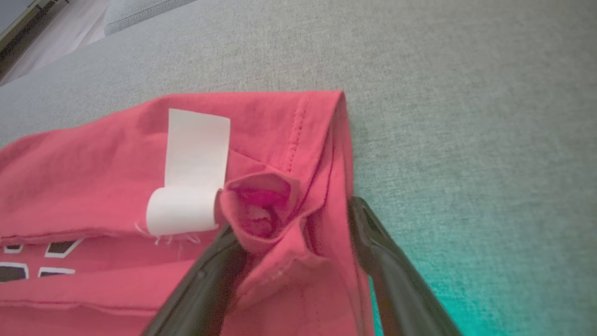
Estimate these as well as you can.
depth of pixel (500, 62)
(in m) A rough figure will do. approximately 0.12 metres
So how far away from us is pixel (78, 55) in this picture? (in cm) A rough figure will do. approximately 28 centimetres
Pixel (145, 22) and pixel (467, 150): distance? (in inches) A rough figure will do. approximately 14 inches
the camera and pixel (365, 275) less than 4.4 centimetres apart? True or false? false
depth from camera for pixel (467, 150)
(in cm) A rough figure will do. approximately 10 centimetres
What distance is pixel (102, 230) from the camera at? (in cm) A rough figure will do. approximately 11 centimetres
